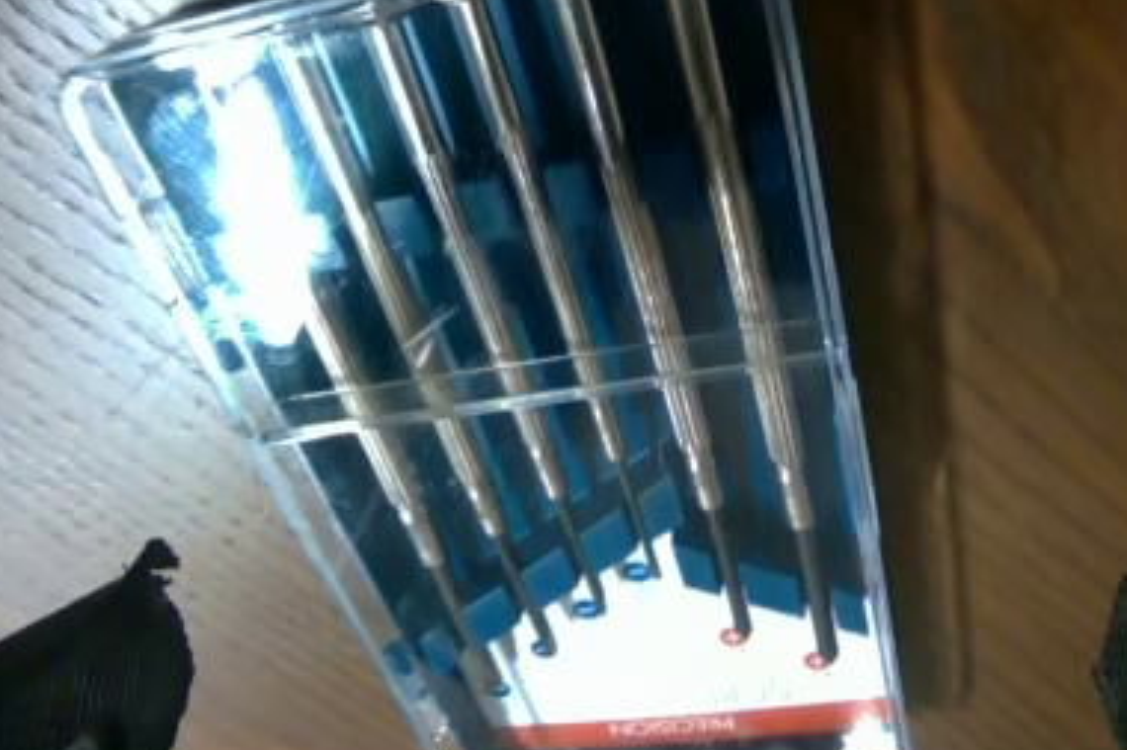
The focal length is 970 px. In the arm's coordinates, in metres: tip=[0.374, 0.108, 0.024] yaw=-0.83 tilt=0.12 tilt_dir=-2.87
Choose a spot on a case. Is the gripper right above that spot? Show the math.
Case: pixel (455, 158)
Spot straight below the gripper: (649, 436)
Gap right in the image ≈ -0.022 m
Gap up in the image ≈ 0.038 m
Image right, in the arm's axes = (cos(yaw), sin(yaw)) = (cos(-0.83), sin(-0.83)) = (0.675, -0.738)
Image up, in the arm's axes = (-sin(yaw), cos(yaw)) = (0.738, 0.675)
Move = gap right × image right + gap up × image up = -0.022 × (0.675, -0.738) + 0.038 × (0.738, 0.675) = (0.013, 0.042) m
New position = tip + move = (0.374, 0.108) + (0.013, 0.042) = (0.387, 0.150) m
Distance to move = √(0.013² + 0.042²) = 0.044 m
Lined up (within 0.02 m)? 0.044 ≥ 0.02, so no
